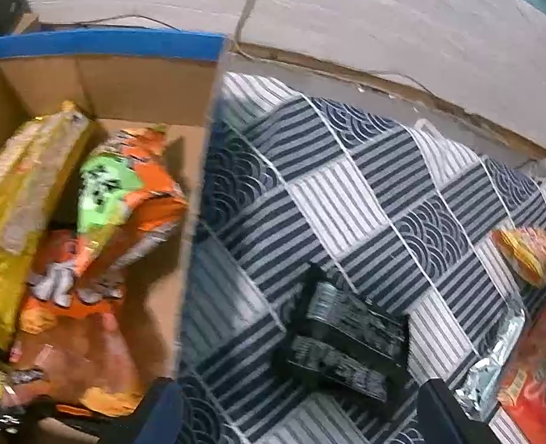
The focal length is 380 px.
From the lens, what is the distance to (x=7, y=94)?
0.931ft

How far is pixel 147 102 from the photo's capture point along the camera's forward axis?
31.1 cm

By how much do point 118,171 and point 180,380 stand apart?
5.98 inches

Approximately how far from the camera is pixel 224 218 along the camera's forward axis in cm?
30.3

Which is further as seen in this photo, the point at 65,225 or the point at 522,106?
the point at 522,106

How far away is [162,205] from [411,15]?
76.2 centimetres

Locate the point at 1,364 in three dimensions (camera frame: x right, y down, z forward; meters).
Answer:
(-0.163, 0.075, 0.169)

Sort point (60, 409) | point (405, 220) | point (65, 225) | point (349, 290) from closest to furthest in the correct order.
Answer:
point (60, 409)
point (65, 225)
point (349, 290)
point (405, 220)

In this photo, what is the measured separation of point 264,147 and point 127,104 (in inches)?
5.17

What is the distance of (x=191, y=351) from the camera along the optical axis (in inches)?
10.27

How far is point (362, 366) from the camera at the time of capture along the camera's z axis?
25.7cm

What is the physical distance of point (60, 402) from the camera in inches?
6.81

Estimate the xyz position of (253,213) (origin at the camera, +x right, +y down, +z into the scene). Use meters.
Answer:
(-0.015, -0.007, 0.302)

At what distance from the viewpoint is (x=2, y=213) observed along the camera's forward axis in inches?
7.46

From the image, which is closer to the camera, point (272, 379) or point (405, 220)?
point (272, 379)

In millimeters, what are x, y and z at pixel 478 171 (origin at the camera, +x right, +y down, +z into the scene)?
(225, -63, 375)

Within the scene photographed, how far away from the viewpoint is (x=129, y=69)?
0.901 feet

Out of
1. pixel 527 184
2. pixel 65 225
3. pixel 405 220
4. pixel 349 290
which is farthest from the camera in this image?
pixel 527 184

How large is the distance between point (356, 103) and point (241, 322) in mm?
761

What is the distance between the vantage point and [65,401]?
0.172 metres

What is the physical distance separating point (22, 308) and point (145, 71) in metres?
0.197

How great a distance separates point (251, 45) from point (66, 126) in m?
0.712

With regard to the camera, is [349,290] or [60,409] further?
[349,290]
